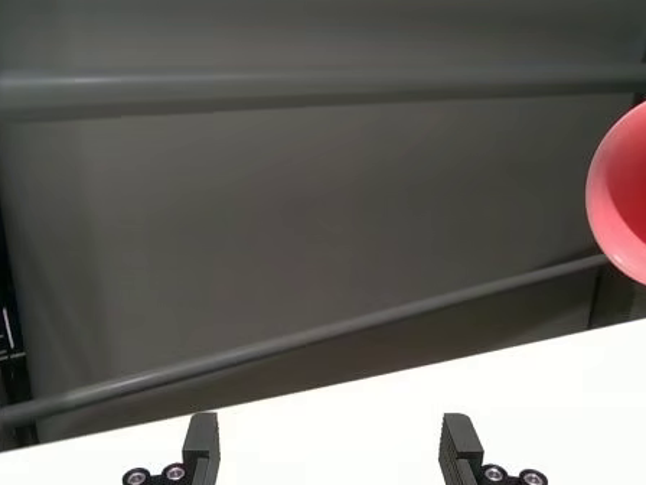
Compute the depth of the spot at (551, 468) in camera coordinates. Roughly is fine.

403 millimetres

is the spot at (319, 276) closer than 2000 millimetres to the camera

yes

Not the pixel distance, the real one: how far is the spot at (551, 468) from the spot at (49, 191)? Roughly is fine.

688 millimetres

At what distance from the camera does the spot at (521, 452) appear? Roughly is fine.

418 millimetres

